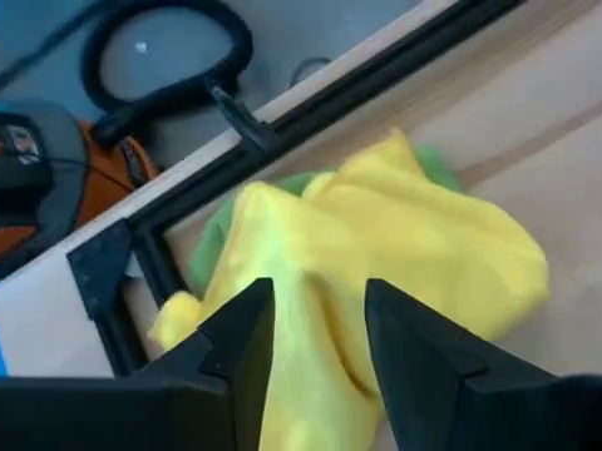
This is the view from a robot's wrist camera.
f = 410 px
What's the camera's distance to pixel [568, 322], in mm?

Somewhere near 253 mm.

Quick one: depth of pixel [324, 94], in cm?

The depth is 30.0 cm.

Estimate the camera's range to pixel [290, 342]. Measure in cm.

Roughly 19.8 cm.

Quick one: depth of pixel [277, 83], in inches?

Maybe 47.9 in.

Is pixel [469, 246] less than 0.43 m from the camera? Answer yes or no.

yes

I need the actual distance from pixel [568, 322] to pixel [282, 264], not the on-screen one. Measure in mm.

About 189 mm.

